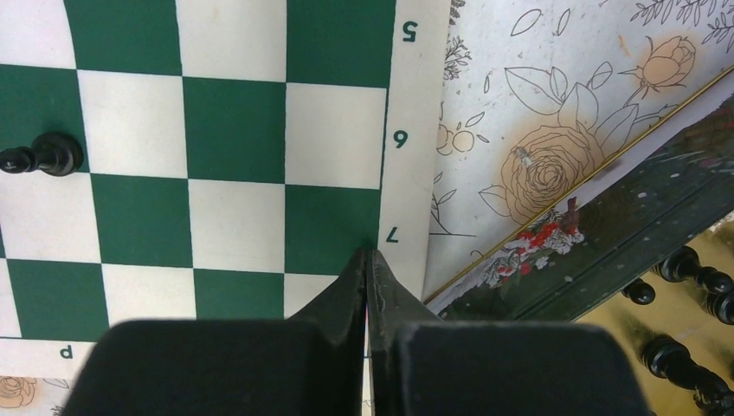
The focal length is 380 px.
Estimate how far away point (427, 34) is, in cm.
13.1
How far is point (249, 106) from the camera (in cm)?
13.6
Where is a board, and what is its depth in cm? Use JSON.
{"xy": [233, 130], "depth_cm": 13.9}
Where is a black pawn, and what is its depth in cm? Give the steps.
Pixel: (43, 157)
Opposite edges: (41, 133), (41, 171)
Span in pixels = 171 - 133 = 38 px
True span ~ 1.4 cm
Distance from the camera = focal length * true span / span in pixels = 380 * 1.4 / 38 = 14.0 cm
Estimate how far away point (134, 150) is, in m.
0.140
